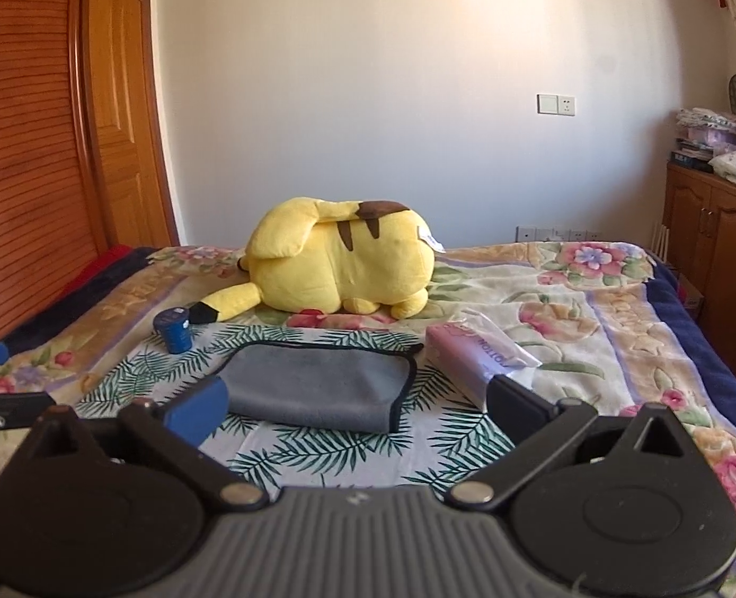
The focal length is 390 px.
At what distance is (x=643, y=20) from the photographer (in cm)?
106.4

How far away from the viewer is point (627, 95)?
1.259 meters

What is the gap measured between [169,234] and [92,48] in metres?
1.097

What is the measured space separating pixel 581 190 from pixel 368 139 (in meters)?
0.979

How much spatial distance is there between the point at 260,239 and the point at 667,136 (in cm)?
176.6

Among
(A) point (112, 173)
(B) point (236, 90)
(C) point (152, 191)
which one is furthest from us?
(C) point (152, 191)

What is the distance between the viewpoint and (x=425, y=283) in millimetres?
755

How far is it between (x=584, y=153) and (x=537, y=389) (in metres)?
1.369

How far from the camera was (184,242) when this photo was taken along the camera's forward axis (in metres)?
2.046

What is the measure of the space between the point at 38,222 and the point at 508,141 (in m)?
1.696

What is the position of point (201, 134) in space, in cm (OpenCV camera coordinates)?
(-85.2, -83.6, 175.3)

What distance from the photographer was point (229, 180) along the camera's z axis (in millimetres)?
1845

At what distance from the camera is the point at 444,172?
5.330 feet

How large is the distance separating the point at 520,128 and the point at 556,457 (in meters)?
1.696

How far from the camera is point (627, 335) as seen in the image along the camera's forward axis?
0.621 m

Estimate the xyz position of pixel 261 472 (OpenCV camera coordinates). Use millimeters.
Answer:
(-122, 201, 412)

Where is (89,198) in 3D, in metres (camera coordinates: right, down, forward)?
(-0.774, -0.274, 0.864)

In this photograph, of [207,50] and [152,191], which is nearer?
[207,50]

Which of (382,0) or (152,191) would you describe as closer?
(382,0)

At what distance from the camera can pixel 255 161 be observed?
177.3cm

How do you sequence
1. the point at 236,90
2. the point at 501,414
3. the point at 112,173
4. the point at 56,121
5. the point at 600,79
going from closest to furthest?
the point at 501,414, the point at 56,121, the point at 600,79, the point at 112,173, the point at 236,90

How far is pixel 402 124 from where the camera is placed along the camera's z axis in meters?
1.566

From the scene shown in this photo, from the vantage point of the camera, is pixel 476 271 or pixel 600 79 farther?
pixel 600 79
